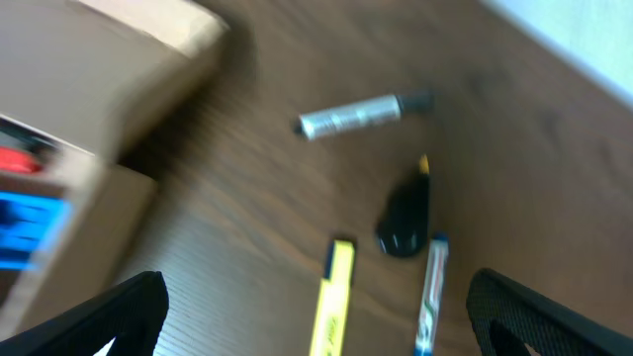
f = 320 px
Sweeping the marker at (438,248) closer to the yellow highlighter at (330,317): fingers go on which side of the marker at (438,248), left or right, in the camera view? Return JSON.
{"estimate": "right"}
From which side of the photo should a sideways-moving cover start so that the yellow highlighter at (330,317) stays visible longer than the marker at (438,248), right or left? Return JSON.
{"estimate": "right"}
